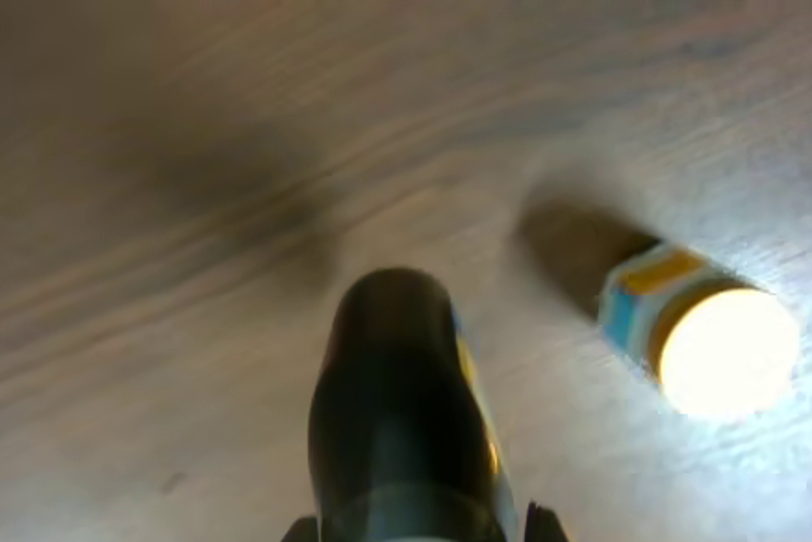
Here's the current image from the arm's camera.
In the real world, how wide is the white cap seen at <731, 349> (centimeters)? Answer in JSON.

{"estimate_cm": 3.8}

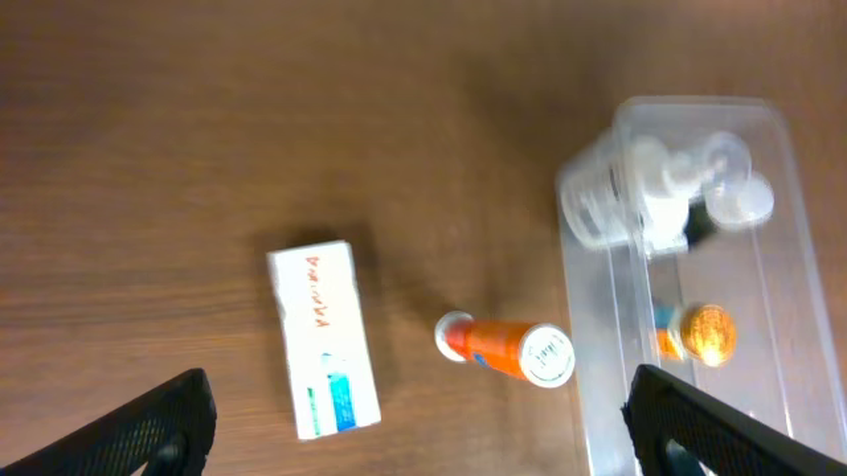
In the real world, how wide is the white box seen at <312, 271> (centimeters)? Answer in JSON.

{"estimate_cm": 5.0}

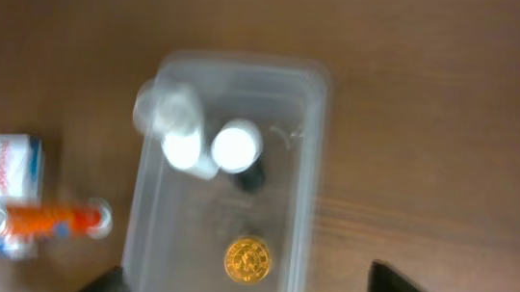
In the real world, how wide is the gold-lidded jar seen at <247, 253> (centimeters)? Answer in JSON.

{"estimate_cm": 4.0}

